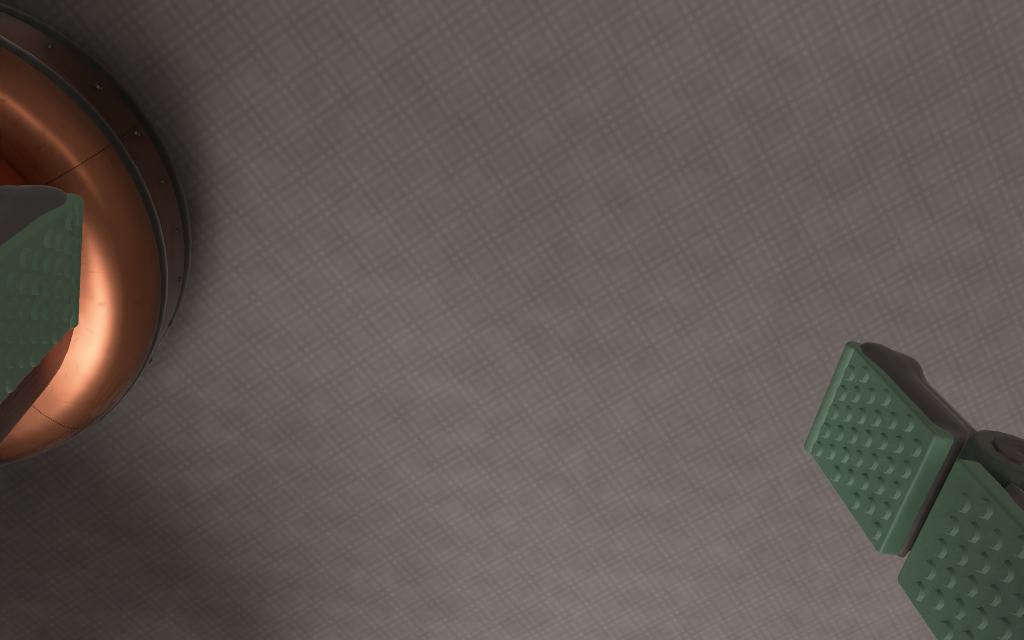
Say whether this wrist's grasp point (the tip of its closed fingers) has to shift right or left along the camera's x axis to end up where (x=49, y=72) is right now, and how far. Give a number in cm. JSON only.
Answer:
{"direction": "left", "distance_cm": 45.1}

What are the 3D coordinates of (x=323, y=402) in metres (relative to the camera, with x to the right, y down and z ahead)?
(-0.254, 0.111, 1.247)

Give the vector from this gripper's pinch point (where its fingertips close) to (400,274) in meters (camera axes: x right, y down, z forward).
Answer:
(-0.135, -0.060, 1.005)

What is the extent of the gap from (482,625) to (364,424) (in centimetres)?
39.9

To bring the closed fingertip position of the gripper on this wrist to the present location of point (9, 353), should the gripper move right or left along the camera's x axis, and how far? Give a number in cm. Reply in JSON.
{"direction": "left", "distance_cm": 6.7}

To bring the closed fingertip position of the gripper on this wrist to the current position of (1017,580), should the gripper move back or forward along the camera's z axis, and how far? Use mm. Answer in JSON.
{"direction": "back", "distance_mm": 47}

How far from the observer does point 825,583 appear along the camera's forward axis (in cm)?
143.1

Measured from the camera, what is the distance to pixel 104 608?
1.374 m

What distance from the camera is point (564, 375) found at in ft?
4.101

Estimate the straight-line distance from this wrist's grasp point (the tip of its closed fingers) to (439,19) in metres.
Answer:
0.944

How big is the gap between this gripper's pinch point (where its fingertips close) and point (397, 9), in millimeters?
945

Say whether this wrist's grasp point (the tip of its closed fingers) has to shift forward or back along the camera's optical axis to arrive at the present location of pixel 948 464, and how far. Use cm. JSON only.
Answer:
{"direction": "back", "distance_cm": 2.1}

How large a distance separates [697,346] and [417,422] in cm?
39.4

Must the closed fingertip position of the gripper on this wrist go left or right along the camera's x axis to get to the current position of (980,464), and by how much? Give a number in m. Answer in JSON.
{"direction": "right", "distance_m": 0.077}

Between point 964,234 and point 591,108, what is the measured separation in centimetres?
51.8

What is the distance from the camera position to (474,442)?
1.287 metres

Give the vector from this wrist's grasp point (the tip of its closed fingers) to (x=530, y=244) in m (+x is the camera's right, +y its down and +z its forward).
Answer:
(0.030, -0.097, 0.997)

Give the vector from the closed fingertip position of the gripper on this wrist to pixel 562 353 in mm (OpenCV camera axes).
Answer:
(74, 43, 1065)

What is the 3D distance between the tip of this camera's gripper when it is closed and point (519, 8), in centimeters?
94.5

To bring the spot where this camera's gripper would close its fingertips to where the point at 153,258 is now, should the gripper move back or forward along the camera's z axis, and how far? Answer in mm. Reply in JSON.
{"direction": "forward", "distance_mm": 812}
